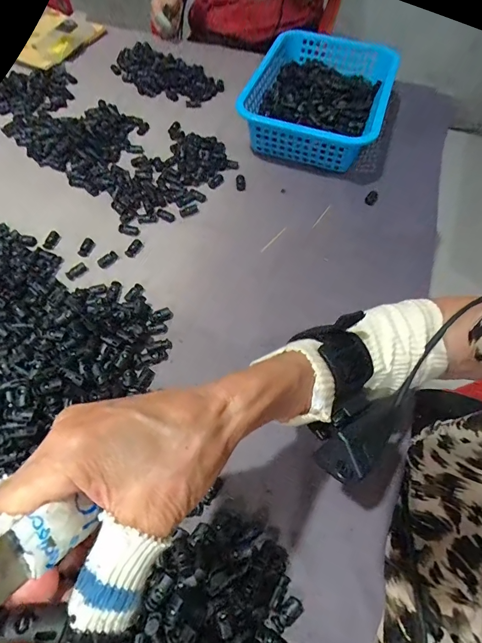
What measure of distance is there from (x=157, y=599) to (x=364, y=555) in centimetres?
18.6

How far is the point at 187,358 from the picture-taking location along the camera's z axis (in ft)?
1.433

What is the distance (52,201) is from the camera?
0.561 metres

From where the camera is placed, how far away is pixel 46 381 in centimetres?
36.4

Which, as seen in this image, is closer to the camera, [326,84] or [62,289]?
[62,289]

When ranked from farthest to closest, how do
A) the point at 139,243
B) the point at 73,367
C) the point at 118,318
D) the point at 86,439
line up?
the point at 139,243
the point at 118,318
the point at 73,367
the point at 86,439

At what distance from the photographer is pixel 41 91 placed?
2.265 feet

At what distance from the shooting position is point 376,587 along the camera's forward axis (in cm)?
32.4

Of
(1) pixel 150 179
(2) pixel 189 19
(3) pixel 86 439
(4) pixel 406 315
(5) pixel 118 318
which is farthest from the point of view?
(2) pixel 189 19

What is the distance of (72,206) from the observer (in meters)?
0.555

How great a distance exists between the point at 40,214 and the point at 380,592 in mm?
621

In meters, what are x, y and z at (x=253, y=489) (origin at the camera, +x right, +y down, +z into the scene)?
(0.012, 0.168, 0.365)

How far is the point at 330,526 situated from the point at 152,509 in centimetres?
26.8

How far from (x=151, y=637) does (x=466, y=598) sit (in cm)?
24.2

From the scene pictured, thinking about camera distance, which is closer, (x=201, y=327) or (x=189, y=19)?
(x=201, y=327)

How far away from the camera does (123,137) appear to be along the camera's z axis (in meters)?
0.620

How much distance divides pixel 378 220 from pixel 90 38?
0.710m

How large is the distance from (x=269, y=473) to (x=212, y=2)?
1023 millimetres

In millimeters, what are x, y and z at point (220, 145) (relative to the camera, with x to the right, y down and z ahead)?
(-34, -294, 611)

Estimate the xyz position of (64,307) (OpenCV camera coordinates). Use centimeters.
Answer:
(-21.5, -1.8, 44.4)

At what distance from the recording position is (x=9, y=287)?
0.450 metres

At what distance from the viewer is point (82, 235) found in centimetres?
52.1
